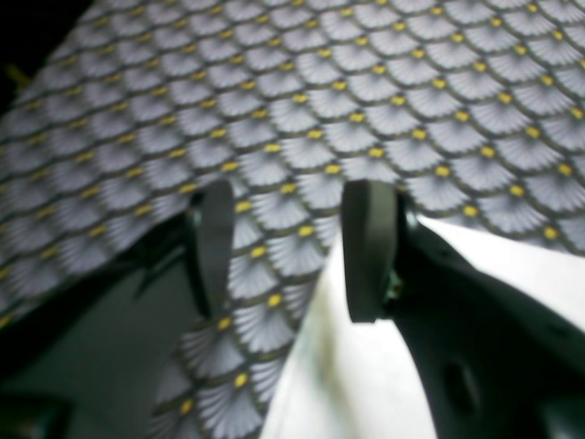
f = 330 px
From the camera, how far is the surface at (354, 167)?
~193mm
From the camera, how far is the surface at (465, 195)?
~180mm
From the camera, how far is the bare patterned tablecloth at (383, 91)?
~211mm
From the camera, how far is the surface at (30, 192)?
~206mm
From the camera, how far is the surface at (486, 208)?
~177mm
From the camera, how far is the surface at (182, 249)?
~82mm
